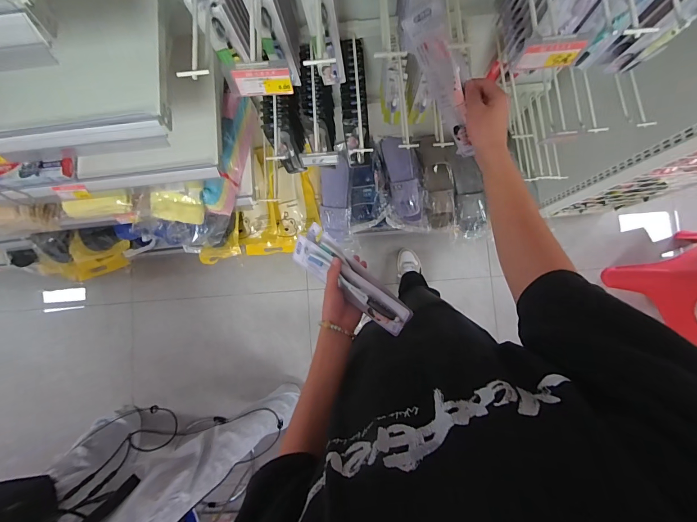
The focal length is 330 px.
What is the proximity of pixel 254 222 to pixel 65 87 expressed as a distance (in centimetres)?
71.4

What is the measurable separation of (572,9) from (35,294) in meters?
2.831

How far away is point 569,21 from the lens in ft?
1.692

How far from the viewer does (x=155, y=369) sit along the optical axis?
1519mm

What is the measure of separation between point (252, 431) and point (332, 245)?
849 millimetres

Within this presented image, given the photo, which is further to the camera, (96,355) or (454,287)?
(96,355)

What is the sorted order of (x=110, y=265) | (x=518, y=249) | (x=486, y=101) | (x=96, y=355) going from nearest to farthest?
(x=518, y=249), (x=486, y=101), (x=110, y=265), (x=96, y=355)

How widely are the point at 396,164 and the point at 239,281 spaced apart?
2.791 ft

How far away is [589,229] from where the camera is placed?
5.142ft

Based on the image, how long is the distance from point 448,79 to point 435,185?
0.822 metres

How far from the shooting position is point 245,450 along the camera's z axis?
106.9 centimetres

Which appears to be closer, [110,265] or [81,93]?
[81,93]

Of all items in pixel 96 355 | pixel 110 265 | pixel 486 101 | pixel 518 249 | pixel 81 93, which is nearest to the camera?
pixel 518 249

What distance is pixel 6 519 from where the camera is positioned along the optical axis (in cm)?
60.6

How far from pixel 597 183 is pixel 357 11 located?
31.71 inches

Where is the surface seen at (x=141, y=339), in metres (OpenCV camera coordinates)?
(-0.938, 0.358, 1.513)

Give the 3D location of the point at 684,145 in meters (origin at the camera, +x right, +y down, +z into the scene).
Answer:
(0.697, -0.240, 0.693)

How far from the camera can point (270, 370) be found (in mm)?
1560

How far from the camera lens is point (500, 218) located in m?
0.454

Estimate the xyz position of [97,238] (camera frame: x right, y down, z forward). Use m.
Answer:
(-0.953, -0.086, 1.268)

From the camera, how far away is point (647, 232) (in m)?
1.850

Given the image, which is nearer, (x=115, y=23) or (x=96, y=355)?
(x=115, y=23)

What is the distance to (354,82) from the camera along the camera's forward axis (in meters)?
0.706
